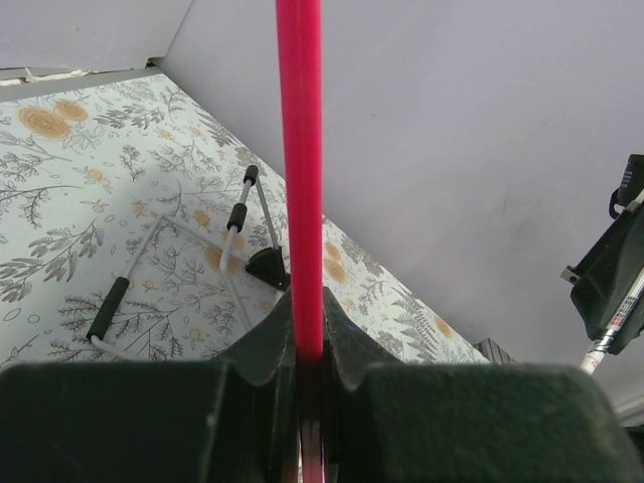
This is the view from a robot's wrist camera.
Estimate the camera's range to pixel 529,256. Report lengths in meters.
0.643 m
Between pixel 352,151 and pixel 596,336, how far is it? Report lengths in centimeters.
41.7 cm
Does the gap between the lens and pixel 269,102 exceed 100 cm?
Nope
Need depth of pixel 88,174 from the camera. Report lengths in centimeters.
35.0 cm
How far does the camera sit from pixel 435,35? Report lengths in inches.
20.6 in
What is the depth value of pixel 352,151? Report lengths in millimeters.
615 mm
